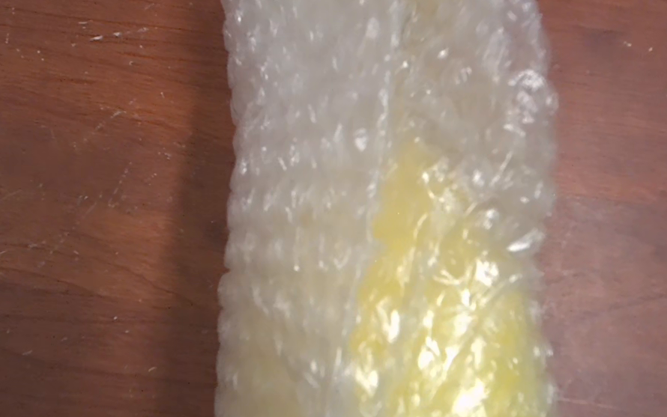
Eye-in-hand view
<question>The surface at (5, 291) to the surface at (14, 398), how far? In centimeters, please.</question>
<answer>Approx. 3.6 cm</answer>
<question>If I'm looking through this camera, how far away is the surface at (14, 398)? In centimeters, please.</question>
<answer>Approx. 18.5 cm</answer>
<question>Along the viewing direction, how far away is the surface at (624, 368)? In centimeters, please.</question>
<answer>Approx. 17.5 cm</answer>
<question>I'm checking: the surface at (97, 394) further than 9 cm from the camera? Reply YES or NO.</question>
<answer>YES</answer>
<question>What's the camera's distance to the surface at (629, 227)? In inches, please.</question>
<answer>Approx. 7.2 in</answer>
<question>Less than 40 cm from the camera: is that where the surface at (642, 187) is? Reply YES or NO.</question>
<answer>YES</answer>
